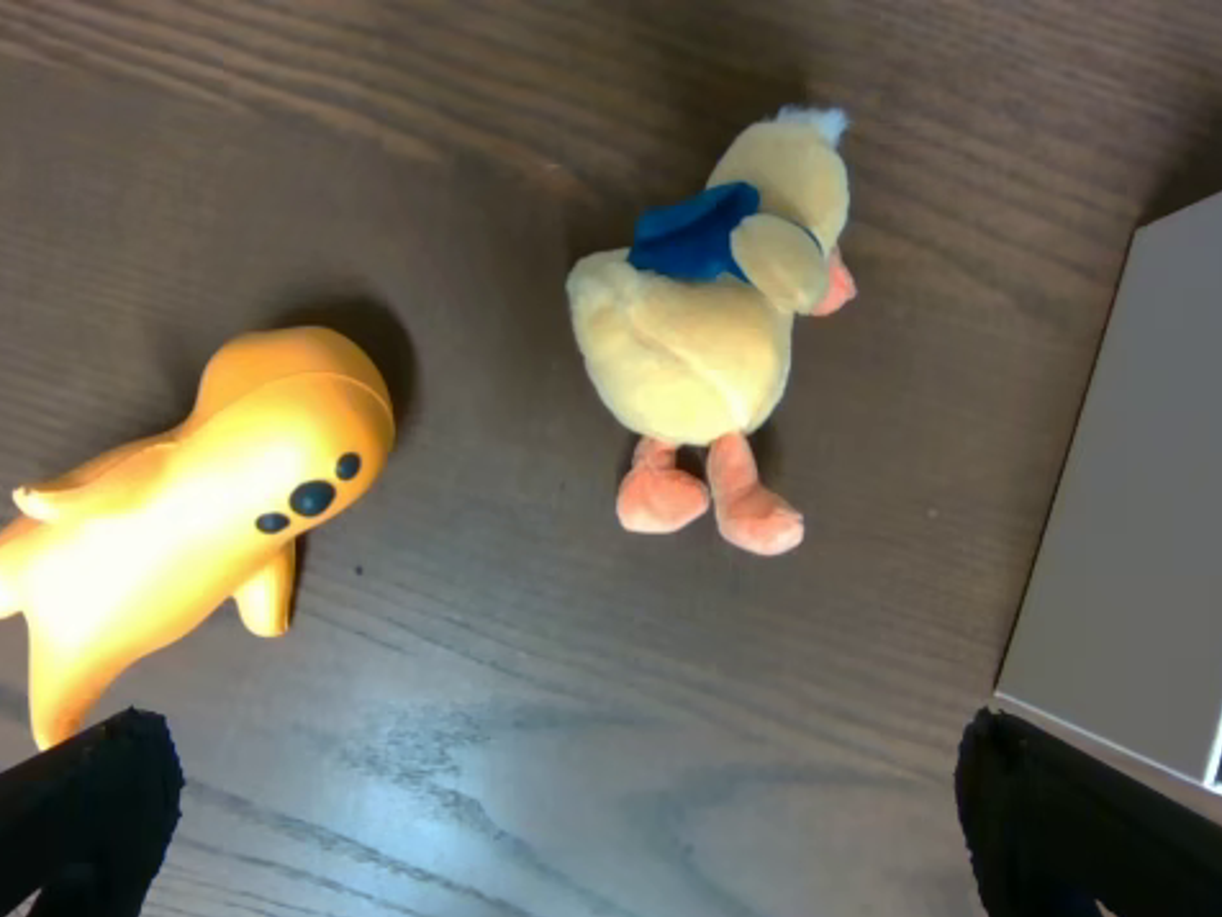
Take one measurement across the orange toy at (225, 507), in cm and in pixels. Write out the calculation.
True span: about 12.9 cm
Opposite edges: (31, 644), (386, 395)
Apparent span = sqrt((386 - 31)^2 + (644 - 395)^2) = 434 px
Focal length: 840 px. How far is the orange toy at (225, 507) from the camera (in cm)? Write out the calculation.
Depth = focal length * true span / apparent span = 840 * 12.9 / 434 = 25.0 cm
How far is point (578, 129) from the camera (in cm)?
31.3
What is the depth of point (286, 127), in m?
0.311
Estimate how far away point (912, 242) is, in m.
0.314
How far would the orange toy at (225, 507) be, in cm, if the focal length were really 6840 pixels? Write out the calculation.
Depth = focal length * true span / apparent span = 6840 * 12.9 / 434 = 203.3 cm
